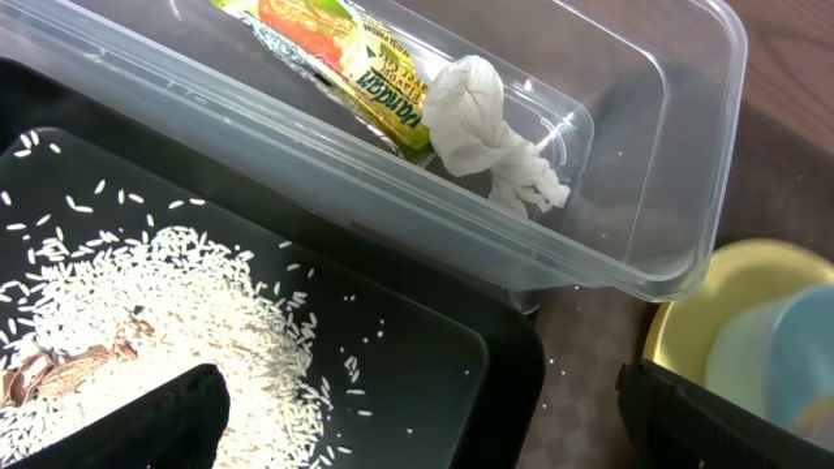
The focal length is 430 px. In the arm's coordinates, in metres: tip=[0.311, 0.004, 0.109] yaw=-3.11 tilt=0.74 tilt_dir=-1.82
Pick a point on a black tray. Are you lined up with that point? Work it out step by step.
Black tray: pixel (456, 334)
Where the gripper would land if lowered straight down: (356, 362)
Gap right in the image ≈ 0.050 m
Gap up in the image ≈ 0.014 m
Image right, in the arm's axes = (cos(yaw), sin(yaw)) = (cos(-3.11), sin(-3.11)) = (-1.000, -0.032)
Image up, in the arm's axes = (-sin(yaw), cos(yaw)) = (0.032, -1.000)
Move = gap right × image right + gap up × image up = 0.050 × (-1.000, -0.032) + 0.014 × (0.032, -1.000) = (-0.050, -0.016) m
Goal = tip + move = (0.311, 0.004) + (-0.050, -0.016) = (0.261, -0.012) m
Distance to move = √((-0.050)² + (-0.016)²) = 0.052 m
Lined up (within 0.02 m)? 0.052 ≥ 0.02, so no
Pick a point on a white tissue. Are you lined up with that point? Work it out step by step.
White tissue: pixel (476, 142)
Where the gripper would land if lowered straight down: (356, 362)
Gap right in the image ≈ 0.044 m
Gap up in the image ≈ 0.099 m
Image right, in the arm's axes = (cos(yaw), sin(yaw)) = (cos(-3.11), sin(-3.11)) = (-1.000, -0.032)
Image up, in the arm's axes = (-sin(yaw), cos(yaw)) = (0.032, -1.000)
Move = gap right × image right + gap up × image up = 0.044 × (-1.000, -0.032) + 0.099 × (0.032, -1.000) = (-0.041, -0.100) m
Goal = tip + move = (0.311, 0.004) + (-0.041, -0.100) = (0.270, -0.096) m
Distance to move = √((-0.041)² + (-0.100)²) = 0.108 m
Lined up (within 0.02 m)? 0.108 ≥ 0.02, so no
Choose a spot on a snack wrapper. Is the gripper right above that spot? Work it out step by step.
Snack wrapper: pixel (336, 46)
Where the gripper would land if lowered straight down: (356, 362)
Gap right in the image ≈ -0.020 m
Gap up in the image ≈ 0.160 m
Image right, in the arm's axes = (cos(yaw), sin(yaw)) = (cos(-3.11), sin(-3.11)) = (-1.000, -0.032)
Image up, in the arm's axes = (-sin(yaw), cos(yaw)) = (0.032, -1.000)
Move = gap right × image right + gap up × image up = -0.020 × (-1.000, -0.032) + 0.160 × (0.032, -1.000) = (0.025, -0.159) m
Goal = tip + move = (0.311, 0.004) + (0.025, -0.159) = (0.336, -0.155) m
Distance to move = √(0.025² + (-0.159)²) = 0.161 m
Lined up (within 0.02 m)? 0.161 ≥ 0.02, so no
